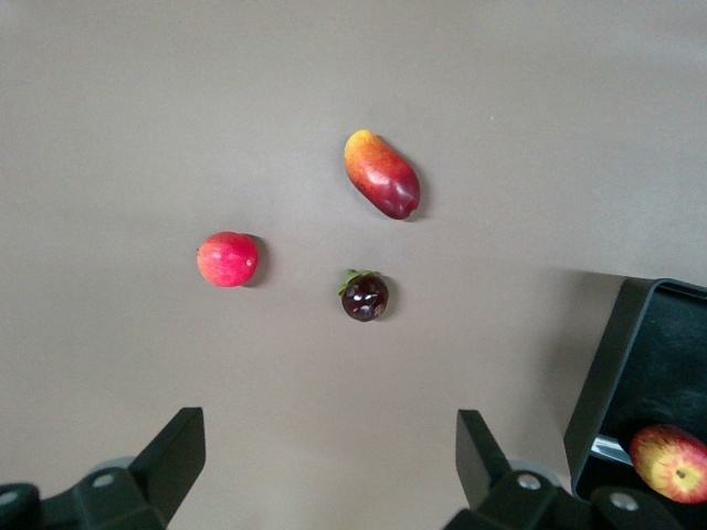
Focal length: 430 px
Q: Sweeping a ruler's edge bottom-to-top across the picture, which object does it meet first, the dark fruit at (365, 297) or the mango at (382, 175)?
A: The dark fruit.
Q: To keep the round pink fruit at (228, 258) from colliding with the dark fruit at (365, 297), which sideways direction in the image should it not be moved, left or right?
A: Right.
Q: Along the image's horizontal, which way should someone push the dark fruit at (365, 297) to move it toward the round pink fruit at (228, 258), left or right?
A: Left.
